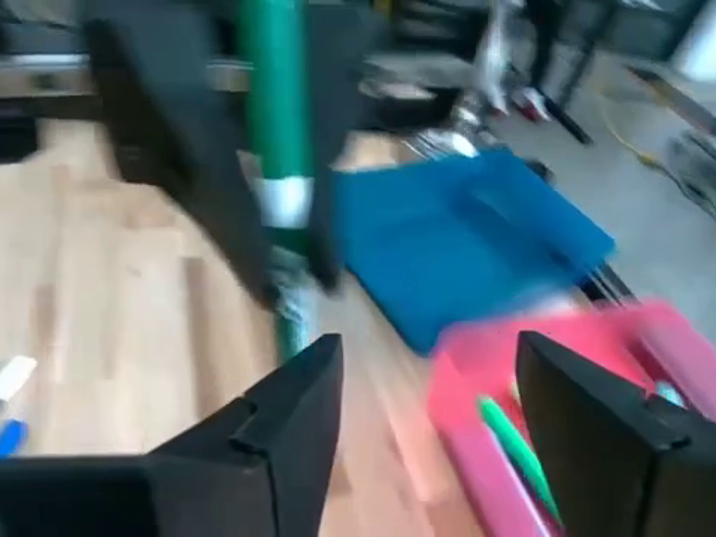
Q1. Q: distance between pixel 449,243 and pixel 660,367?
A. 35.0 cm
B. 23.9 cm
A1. B. 23.9 cm

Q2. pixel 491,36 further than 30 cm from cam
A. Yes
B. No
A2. B. No

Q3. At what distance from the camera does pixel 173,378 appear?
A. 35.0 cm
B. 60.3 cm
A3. A. 35.0 cm

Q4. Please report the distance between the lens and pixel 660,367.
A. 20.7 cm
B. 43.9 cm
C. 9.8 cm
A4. B. 43.9 cm

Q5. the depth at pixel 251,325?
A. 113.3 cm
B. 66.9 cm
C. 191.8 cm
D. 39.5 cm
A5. D. 39.5 cm

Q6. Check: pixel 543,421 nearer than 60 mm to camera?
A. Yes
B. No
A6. B. No

